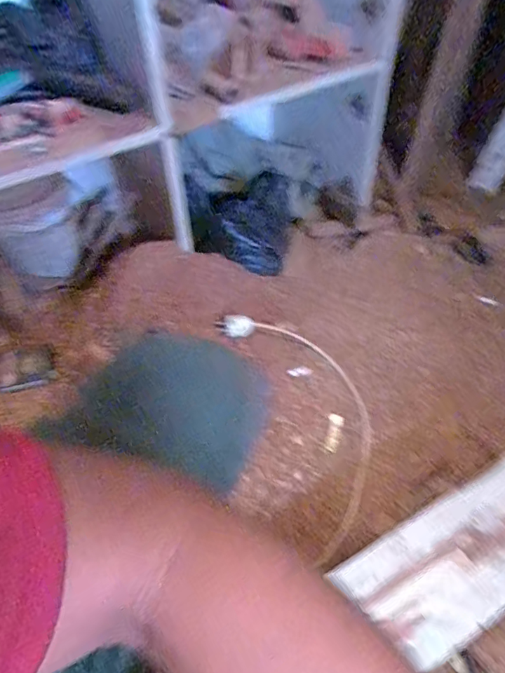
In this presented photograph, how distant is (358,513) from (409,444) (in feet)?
0.459

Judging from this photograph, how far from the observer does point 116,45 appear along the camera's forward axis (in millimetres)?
766

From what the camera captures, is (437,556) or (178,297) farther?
(178,297)

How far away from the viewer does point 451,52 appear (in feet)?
3.770

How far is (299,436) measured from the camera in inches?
28.84

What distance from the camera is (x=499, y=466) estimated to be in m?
0.624

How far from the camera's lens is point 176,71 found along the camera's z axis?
778 millimetres

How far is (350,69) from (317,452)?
0.749 meters

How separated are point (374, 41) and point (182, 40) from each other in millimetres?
376

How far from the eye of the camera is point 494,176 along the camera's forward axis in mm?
1248

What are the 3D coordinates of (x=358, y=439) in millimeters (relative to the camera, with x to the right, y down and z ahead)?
(167, 163, 729)

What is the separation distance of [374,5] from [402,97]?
397 mm

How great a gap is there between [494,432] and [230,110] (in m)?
0.705

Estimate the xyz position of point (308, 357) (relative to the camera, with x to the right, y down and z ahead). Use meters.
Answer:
(0.099, 0.037, 0.825)

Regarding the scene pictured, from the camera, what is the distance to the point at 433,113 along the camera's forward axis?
1.221 metres

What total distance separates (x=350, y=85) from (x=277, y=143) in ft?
0.682

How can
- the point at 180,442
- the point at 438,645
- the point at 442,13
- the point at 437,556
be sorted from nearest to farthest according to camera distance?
the point at 438,645 → the point at 437,556 → the point at 180,442 → the point at 442,13

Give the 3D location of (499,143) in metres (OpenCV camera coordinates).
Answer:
(0.649, -0.507, 1.216)

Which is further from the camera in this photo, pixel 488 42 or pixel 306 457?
pixel 488 42

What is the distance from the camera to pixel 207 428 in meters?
0.722

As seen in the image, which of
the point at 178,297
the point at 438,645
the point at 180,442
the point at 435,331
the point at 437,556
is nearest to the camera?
the point at 438,645

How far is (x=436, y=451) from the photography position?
0.710 meters

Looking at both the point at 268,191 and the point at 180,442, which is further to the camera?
the point at 268,191
